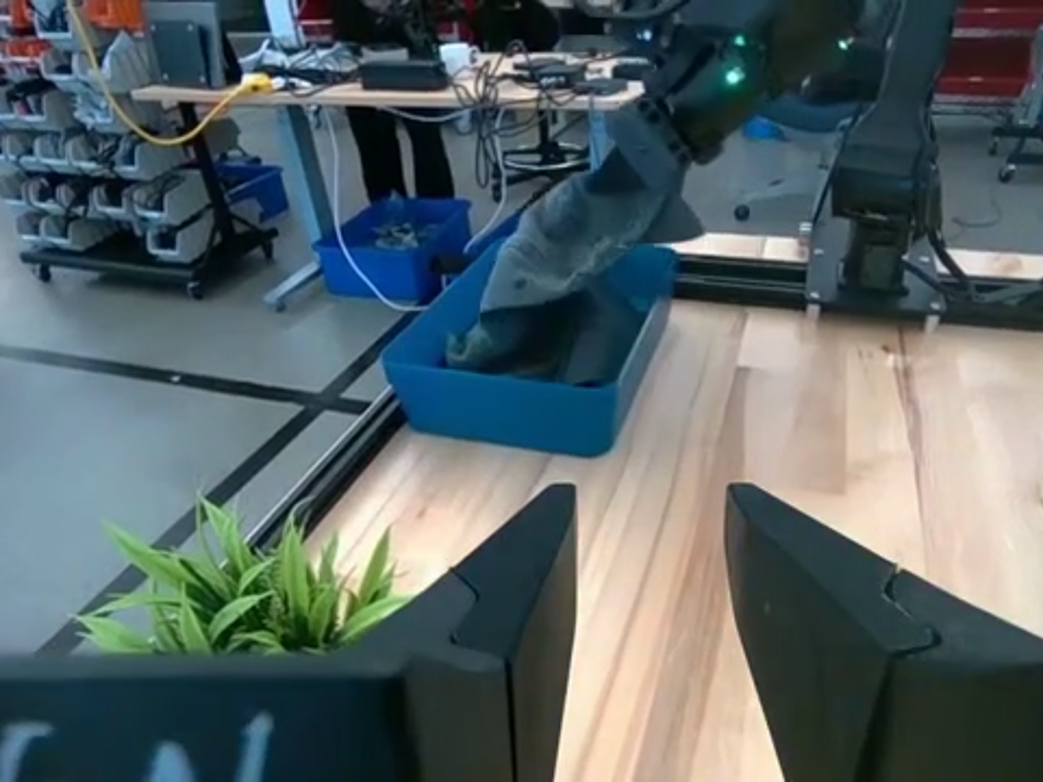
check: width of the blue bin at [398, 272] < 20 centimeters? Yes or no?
No
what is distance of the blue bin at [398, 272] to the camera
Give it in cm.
It's roughly 255.7 centimeters from the lens.
